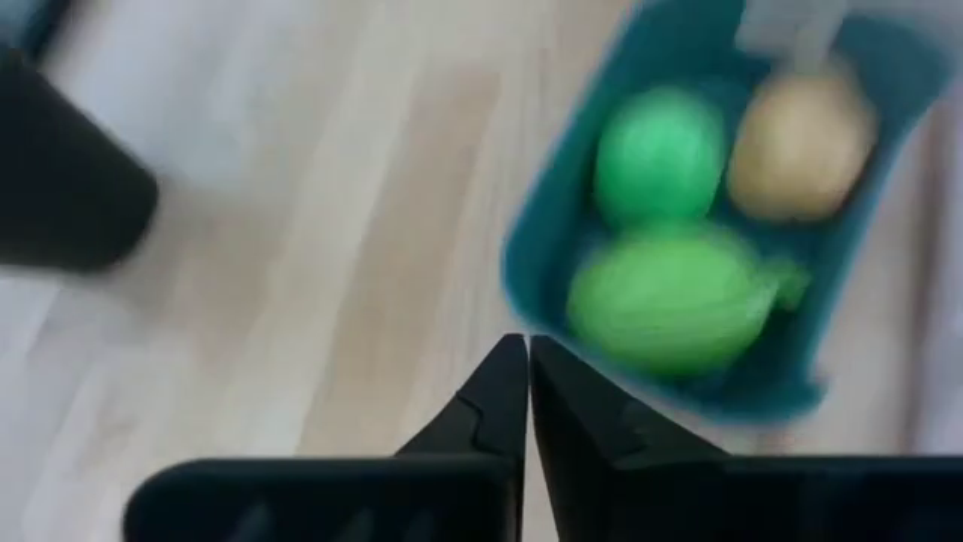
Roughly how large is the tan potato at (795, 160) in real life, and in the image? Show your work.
Real size ≈ 5.7 cm
Endpoints: (770, 219), (836, 64)
Size in pixels = sqrt((836 - 770)^2 + (219 - 64)^2) = 168 px
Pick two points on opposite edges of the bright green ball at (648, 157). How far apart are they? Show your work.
Real size ≈ 4.3 cm
Endpoints: (598, 157), (724, 157)
Size in pixels = 724 - 598 = 126 px
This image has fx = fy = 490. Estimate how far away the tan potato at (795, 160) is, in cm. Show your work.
Distance = focal length * real size / size in pixels = 490 * 5.7 / 168 = 16.6 cm
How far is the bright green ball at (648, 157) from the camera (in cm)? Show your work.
Distance = focal length * real size / size in pixels = 490 * 4.3 / 126 = 16.7 cm
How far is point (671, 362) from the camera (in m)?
0.152
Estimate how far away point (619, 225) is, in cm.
18.0
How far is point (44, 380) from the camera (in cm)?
26.3
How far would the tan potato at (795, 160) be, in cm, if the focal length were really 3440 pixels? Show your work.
Distance = focal length * real size / size in pixels = 3440 * 5.7 / 168 = 116.7 cm
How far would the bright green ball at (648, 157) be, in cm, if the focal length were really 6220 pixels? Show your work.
Distance = focal length * real size / size in pixels = 6220 * 4.3 / 126 = 212.3 cm
